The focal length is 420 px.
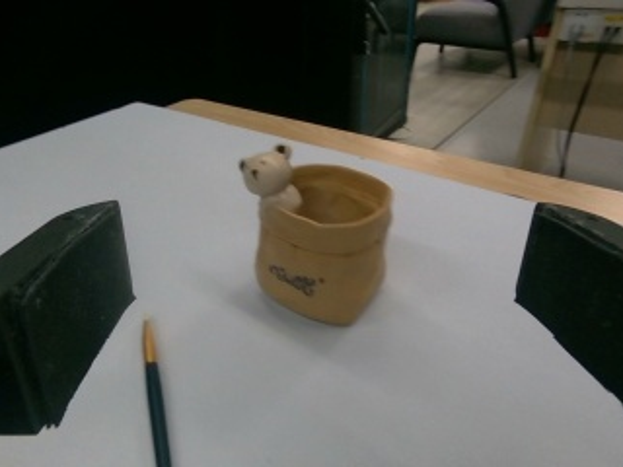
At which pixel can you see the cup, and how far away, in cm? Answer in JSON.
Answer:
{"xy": [324, 244], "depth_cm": 22.7}

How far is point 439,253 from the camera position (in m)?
0.320

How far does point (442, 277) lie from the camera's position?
11.75 inches

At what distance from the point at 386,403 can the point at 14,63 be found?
3.842ft

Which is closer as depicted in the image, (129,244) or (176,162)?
(129,244)

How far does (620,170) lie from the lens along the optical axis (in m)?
1.820

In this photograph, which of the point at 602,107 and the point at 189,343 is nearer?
the point at 189,343

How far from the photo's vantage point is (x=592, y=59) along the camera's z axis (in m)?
1.247

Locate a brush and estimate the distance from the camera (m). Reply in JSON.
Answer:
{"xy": [154, 388], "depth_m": 0.225}

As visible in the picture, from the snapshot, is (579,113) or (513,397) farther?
(579,113)

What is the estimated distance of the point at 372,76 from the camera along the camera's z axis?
177.5cm

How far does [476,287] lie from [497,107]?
256.5cm

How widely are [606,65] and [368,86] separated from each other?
2.711ft

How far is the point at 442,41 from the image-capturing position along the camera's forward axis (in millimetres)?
3107

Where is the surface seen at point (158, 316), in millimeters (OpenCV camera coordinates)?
(-100, 54, 275)

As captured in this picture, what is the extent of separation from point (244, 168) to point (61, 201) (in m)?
0.264

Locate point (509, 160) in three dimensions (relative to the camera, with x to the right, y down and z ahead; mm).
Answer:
(907, -336, 1961)

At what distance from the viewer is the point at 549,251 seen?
8.7cm

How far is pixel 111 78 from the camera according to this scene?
1215 mm
